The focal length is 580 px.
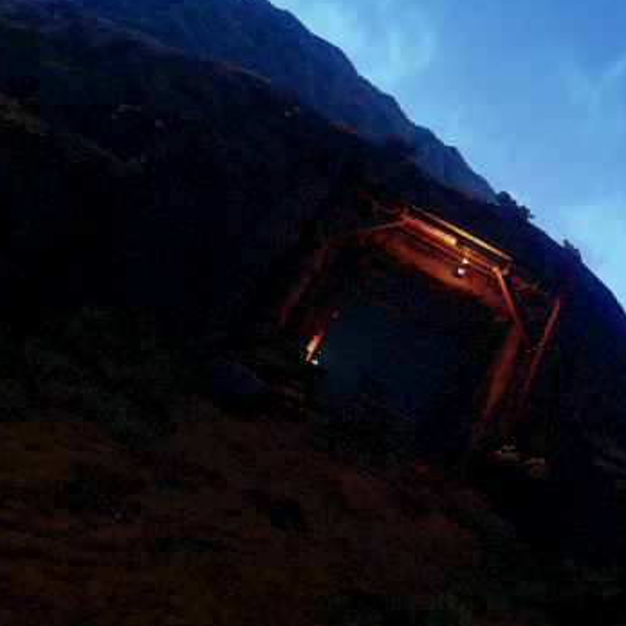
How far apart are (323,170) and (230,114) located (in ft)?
10.3

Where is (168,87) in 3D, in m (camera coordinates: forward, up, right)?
(16.85, 5.89, -3.61)

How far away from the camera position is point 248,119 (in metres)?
16.2

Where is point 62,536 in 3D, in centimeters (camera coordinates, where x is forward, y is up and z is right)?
(325, -120, -130)

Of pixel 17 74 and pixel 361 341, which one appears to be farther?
pixel 361 341

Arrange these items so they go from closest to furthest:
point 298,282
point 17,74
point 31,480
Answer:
point 31,480
point 298,282
point 17,74

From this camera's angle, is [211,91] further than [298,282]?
Yes

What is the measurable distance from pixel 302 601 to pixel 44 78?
13629mm

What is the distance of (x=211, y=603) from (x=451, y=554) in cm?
476

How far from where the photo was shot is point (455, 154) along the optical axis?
49.2 metres

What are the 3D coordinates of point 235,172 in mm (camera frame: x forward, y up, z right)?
(14150, 3176, -1637)

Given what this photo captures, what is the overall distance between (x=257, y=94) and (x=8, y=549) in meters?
16.3

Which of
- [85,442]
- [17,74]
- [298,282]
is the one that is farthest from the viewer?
[17,74]

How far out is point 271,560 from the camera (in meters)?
4.17

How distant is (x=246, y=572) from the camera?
375cm

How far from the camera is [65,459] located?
4353 mm

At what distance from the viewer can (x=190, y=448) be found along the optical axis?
635 cm

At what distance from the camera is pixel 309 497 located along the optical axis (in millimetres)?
6707

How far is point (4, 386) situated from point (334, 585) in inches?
131

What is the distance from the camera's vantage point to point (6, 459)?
13.0 ft

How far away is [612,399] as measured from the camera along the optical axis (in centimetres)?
1243

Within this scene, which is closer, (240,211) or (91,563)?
(91,563)

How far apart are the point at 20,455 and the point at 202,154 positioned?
10.9m
